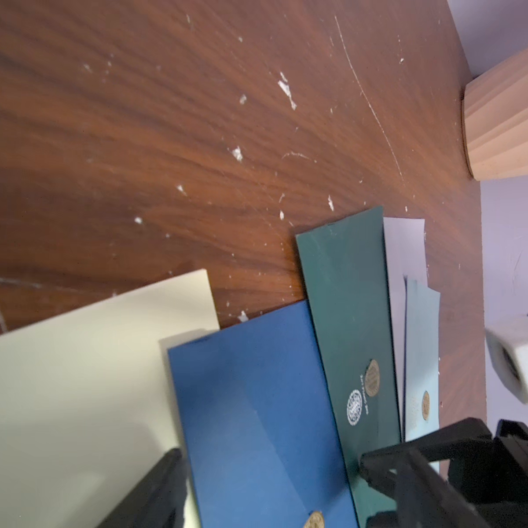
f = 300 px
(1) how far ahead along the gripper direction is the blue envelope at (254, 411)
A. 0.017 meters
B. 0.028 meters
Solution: B
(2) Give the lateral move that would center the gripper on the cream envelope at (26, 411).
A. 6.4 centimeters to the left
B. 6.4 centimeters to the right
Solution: A
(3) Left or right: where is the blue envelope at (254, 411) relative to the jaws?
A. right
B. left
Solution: B
